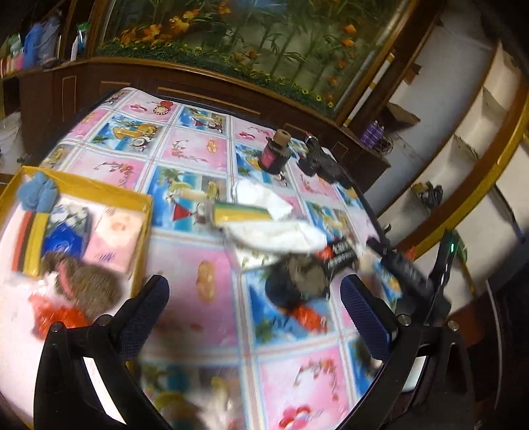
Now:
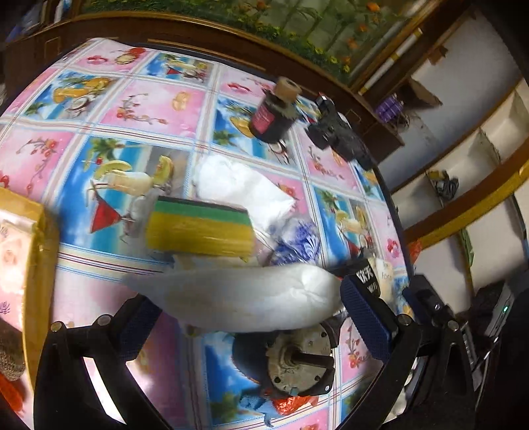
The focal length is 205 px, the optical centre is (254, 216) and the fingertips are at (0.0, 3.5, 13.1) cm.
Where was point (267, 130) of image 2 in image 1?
[271, 165]
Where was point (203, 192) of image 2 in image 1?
[240, 200]
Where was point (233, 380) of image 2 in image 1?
[268, 309]
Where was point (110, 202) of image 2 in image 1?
[183, 205]
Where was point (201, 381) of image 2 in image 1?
[247, 309]
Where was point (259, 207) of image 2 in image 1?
[273, 210]
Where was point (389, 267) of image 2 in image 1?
[369, 251]
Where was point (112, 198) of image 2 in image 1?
[184, 203]
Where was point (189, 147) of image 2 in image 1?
[225, 176]
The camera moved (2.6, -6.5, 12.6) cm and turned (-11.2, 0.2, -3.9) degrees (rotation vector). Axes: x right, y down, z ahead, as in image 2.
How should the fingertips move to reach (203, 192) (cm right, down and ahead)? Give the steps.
In image 1: (240, 200)
Lens distortion: small
With the camera's turn undone = (240, 200) rotated by (11.2, -0.2, 3.9) degrees = (241, 158)
Disparity in x = 241 - 203 = 38 px
Pixels from centre = 241 - 254 = -13 px
Depth = (focal length * move right - pixels from centre * move ahead) / disparity = (205 * 2.6 - (-13) * 12.6) / 38 = (533 - (-163.8)) / 38 = 696.8 / 38 = 18.3 cm
Right of the camera ~ -4.8 cm
Down from the camera ~ -2.3 cm
Offset = (right, down, depth) - fingertips = (-4.8, -2.3, 18.3) - (0.0, 3.5, 13.1) = (-4.8, -5.8, 5.2) cm
Between the fingers? no
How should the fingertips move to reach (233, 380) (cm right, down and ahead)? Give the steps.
In image 1: (268, 309)
Lens distortion: too large to triangulate
Estimated depth ~ 12.6 cm
Right of the camera ~ -1.7 cm
Down from the camera ~ 13.3 cm
Offset = (right, down, depth) - fingertips = (-1.7, 13.3, 12.6) - (0.0, 3.5, 13.1) = (-1.7, 9.8, -0.5) cm
Between the fingers? no
